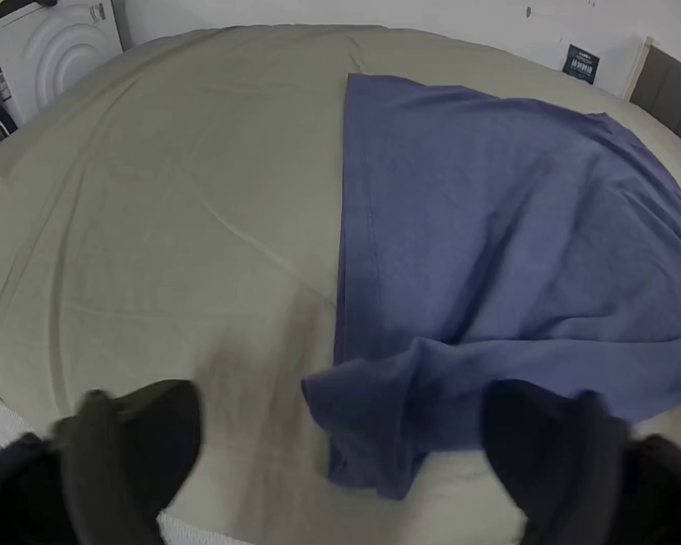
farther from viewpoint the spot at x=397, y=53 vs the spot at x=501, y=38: the spot at x=501, y=38
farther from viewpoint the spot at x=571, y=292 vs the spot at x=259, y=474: the spot at x=571, y=292
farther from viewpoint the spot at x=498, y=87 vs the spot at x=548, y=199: the spot at x=498, y=87
